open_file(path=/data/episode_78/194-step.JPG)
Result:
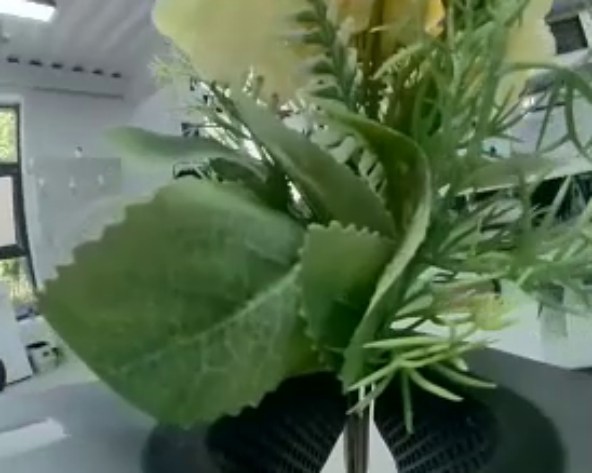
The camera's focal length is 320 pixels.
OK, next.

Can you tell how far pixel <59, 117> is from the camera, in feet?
10.0 feet
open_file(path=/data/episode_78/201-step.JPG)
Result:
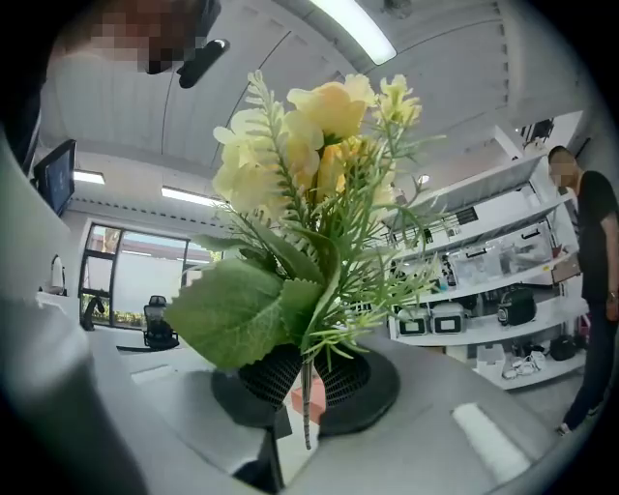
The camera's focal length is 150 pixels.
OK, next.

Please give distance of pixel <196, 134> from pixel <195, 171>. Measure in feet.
1.9 feet
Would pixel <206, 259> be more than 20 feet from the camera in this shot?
No
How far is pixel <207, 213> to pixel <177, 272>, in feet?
5.0 feet
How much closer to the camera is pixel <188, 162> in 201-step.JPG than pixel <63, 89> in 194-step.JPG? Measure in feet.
5.1 feet
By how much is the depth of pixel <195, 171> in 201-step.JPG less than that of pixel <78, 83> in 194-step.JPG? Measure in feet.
4.9 feet
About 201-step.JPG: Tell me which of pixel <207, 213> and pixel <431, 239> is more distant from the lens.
Pixel <207, 213>
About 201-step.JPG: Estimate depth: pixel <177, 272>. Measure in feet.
8.6 feet
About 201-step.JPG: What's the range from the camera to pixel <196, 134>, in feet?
3.8 feet
